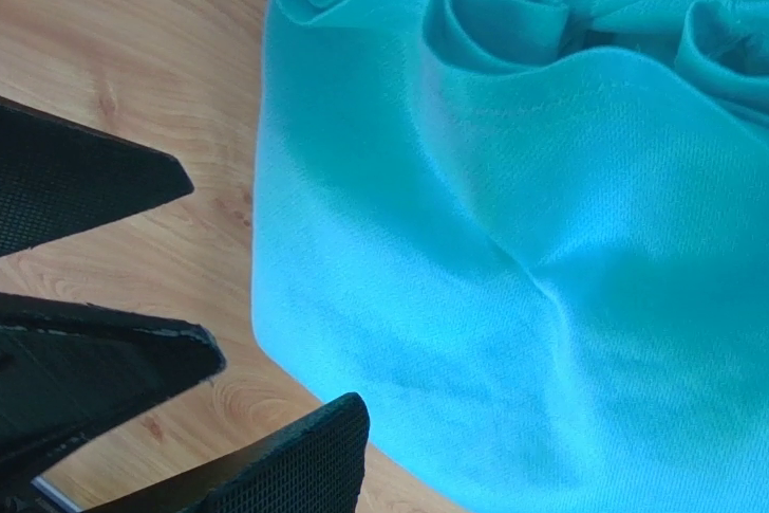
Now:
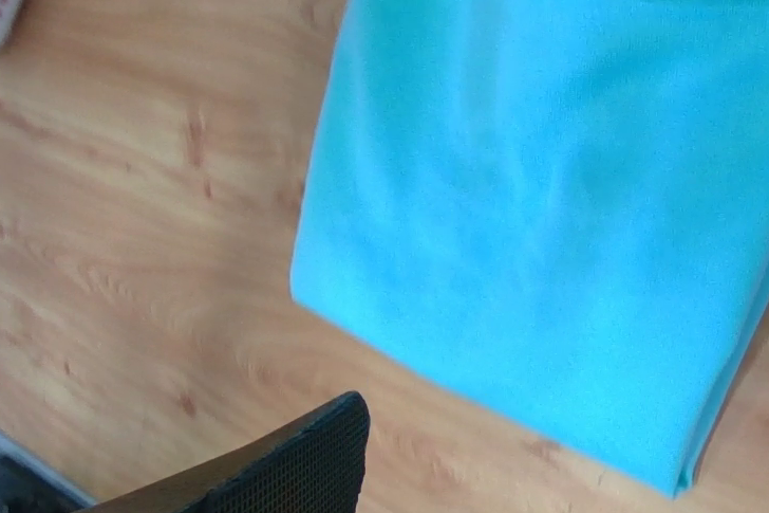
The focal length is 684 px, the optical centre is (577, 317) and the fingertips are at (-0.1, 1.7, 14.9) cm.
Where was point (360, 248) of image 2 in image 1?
[330, 318]
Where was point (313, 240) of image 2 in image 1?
[268, 293]
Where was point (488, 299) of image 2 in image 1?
[504, 416]
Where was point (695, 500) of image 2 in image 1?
out of view
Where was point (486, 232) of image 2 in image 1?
[498, 330]
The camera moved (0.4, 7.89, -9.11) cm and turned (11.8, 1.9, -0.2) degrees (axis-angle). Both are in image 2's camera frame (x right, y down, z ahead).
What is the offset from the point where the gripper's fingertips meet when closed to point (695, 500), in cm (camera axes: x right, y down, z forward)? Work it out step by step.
Same point in image 1: out of view, so can't triangulate
Estimated depth ≈ 30.4 cm
Right of the camera = (x - centre x) × depth / focal length = (695 - 577) × 30.4 / 684 = 5.2 cm
Down from the camera = (y - centre y) × depth / focal length = (500 - 317) × 30.4 / 684 = 8.1 cm
Offset = (right, down, depth) - fingertips = (5.2, 8.1, 30.4) - (-0.1, 1.7, 14.9) = (5.3, 6.4, 15.5) cm
Would closing now pinch that exact spot? no
